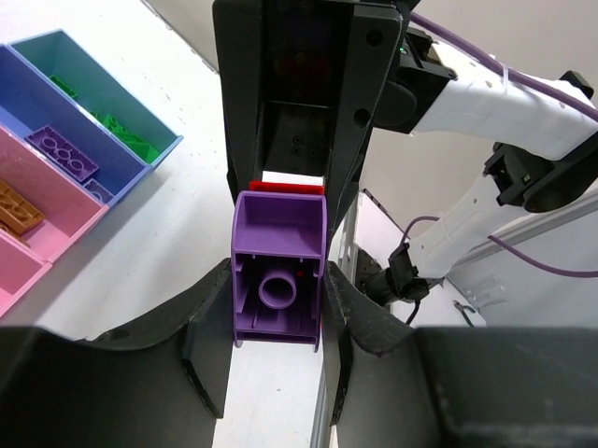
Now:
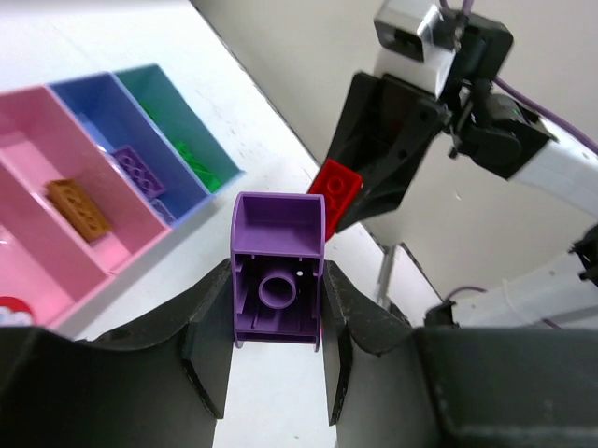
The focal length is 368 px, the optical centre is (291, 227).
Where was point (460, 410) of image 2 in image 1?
on the gripper
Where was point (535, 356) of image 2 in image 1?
on the gripper
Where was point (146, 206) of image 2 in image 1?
[77, 188]
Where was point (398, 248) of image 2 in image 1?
[361, 195]
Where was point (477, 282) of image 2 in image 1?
[438, 217]
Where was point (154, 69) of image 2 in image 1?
[60, 37]
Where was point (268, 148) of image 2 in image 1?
[210, 111]
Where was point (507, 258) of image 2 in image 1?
[463, 189]
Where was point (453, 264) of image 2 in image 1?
[414, 203]
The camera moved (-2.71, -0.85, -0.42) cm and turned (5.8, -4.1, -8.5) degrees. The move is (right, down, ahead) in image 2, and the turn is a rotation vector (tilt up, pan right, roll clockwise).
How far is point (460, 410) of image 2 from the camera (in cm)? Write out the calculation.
Same point in image 1: it moves with the camera, so can't triangulate
Estimated depth ≈ 3.1 cm
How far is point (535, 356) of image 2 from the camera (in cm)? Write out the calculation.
Same point in image 1: it moves with the camera, so can't triangulate
Estimated depth ≈ 3.2 cm
